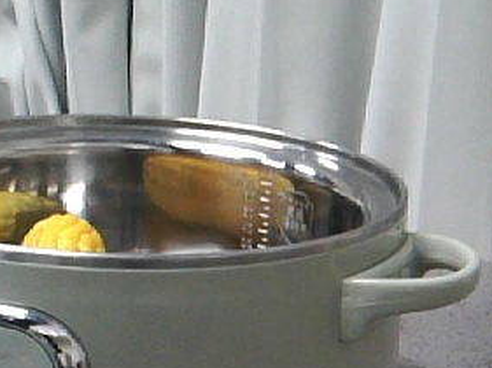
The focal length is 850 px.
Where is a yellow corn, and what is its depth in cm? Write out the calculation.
Position in the image: (65, 232)
Edges: (29, 230), (101, 234)
Apparent size = √((101 − 29)² + (234 − 230)²) = 72 px
True size ≈ 3.5 cm
Depth = focal length × true size / apparent size = 850 × 3.5 / 72 = 41.3 cm
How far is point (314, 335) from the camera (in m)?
0.30
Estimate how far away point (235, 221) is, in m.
0.47
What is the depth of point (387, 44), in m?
0.70
